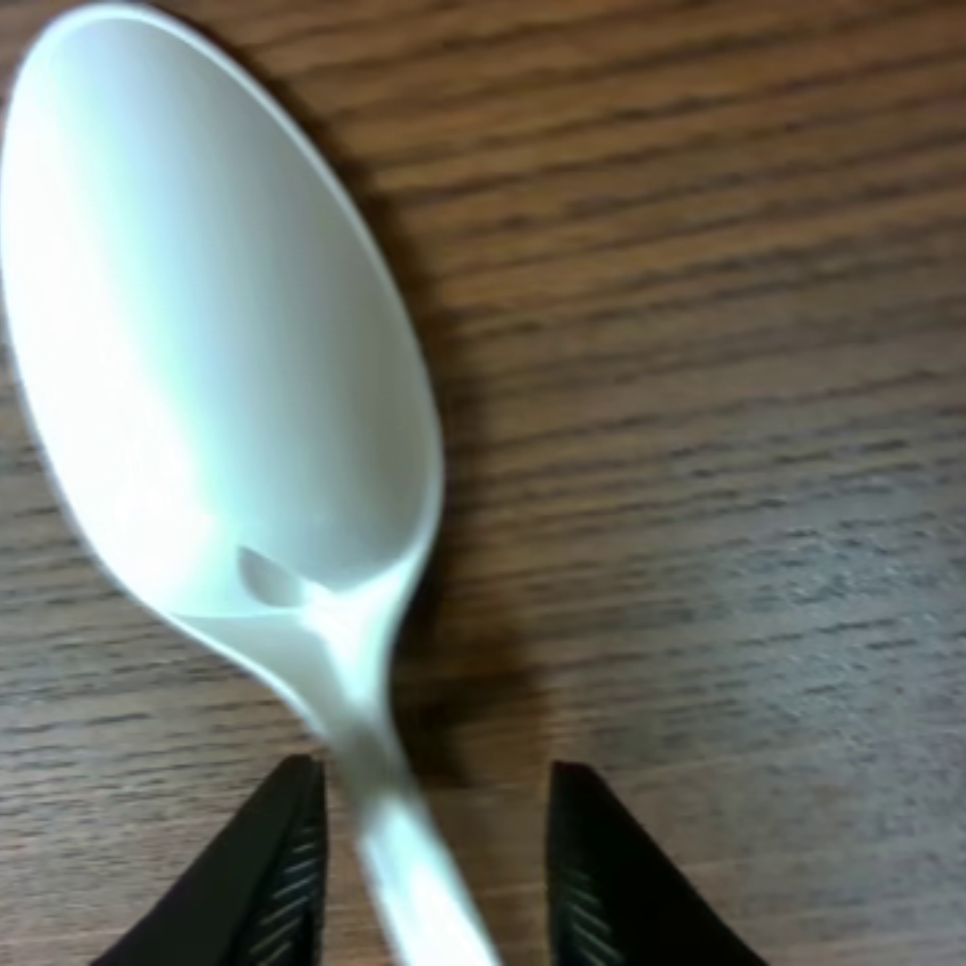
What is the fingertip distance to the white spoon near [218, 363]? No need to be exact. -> ~2 inches
